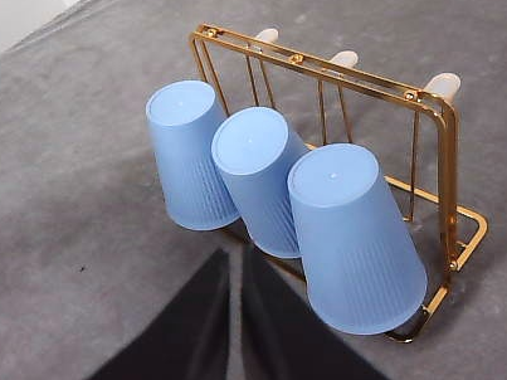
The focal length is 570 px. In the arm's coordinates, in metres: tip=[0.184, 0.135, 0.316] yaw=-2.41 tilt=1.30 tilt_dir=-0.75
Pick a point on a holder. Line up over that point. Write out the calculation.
Holder: pixel (422, 101)
Going straight down, the gripper lands: below the picture
Gap right in the picture ≈ 0.080 m
Gap up in the picture ≈ 0.198 m
Picture right, in the arm's axes = (cos(yaw), sin(yaw)) = (cos(-2.41), sin(-2.41)) = (-0.744, -0.668)
Picture up, in the arm's axes = (-sin(yaw), cos(yaw)) = (0.668, -0.744)
Move = gap right × picture right + gap up × picture up = 0.080 × (-0.744, -0.668) + 0.198 × (0.668, -0.744) = (0.073, -0.201) m
Target = tip + move = (0.184, 0.135) + (0.073, -0.201) = (0.257, -0.066) m
Distance to move = √(0.073² + (-0.201)²) = 0.214 m
Lined up already (within 0.02 m)? 0.214 ≥ 0.02, so no
